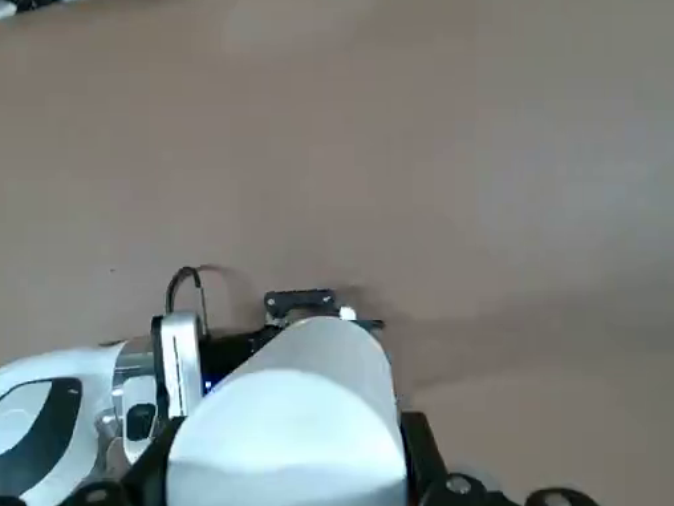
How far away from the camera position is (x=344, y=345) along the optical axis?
0.596ft

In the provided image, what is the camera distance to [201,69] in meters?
0.52

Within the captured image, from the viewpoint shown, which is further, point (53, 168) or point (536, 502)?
point (53, 168)

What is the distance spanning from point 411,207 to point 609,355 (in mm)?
221

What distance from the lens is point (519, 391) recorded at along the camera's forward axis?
47.2cm

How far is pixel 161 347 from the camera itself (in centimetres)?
32.6

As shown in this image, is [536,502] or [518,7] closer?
[536,502]

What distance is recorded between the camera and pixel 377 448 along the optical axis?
0.12 meters

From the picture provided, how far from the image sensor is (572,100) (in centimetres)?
47.2

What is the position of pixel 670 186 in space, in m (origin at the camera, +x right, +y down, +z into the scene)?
(0.298, -0.059, 0.459)

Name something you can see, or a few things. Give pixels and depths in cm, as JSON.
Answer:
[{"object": "white lid", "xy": [287, 438], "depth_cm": 12.8}]

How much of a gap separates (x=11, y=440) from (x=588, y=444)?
1.482ft

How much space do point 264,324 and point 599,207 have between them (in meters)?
0.33

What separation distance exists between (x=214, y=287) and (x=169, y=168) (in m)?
0.13

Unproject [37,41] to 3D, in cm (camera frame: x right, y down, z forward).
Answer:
(-32.6, -23.0, 54.8)

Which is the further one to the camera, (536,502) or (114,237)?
(114,237)

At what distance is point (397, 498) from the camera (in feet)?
0.41

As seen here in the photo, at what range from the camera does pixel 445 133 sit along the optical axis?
1.597ft
